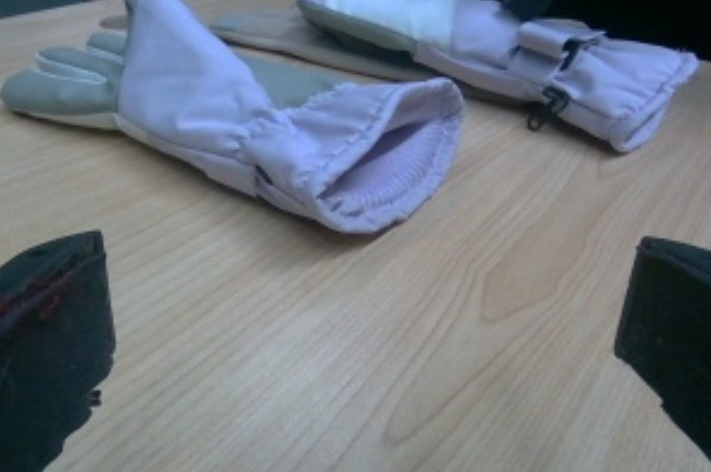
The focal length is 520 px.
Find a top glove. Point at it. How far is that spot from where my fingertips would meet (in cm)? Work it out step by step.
Where the fingertips would meet: at (363, 266), depth ~ 11.2 cm
Top glove: at (603, 80), depth ~ 26.8 cm
Ahead = object depth - fingertip depth = 26.8 - 11.2 = 15.6 cm
Right of the fingertips ~ 14.0 cm
Down from the fingertips ~ -8.7 cm
Total distance = sqrt(ahead**2 + right**2 + down**2) = sqrt(15.6**2 + 14.0**2 + (-8.7)**2) = 22.7 cm
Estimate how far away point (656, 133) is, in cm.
29.5
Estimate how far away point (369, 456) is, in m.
0.14
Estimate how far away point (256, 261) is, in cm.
19.7
